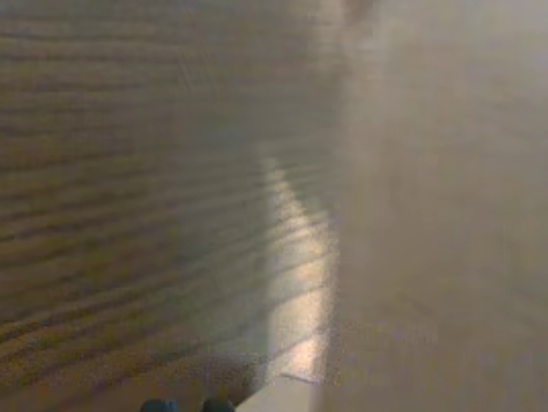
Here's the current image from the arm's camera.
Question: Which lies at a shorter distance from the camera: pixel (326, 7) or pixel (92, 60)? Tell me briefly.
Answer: Pixel (92, 60).

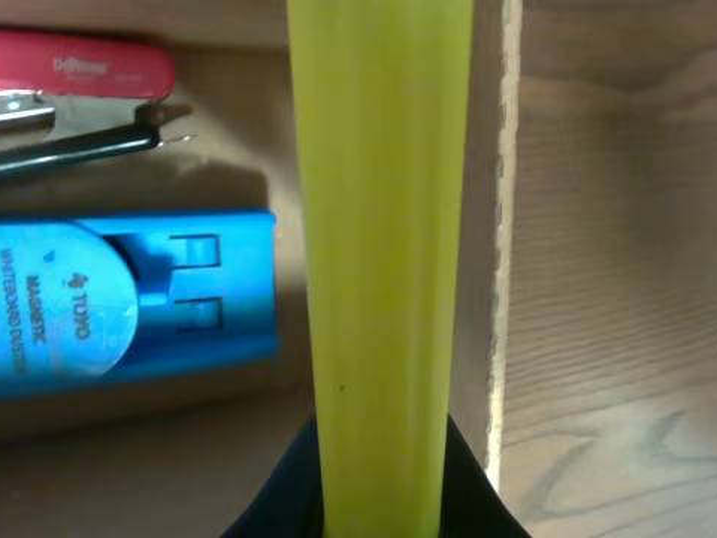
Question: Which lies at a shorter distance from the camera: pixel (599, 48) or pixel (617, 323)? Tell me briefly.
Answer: Pixel (599, 48).

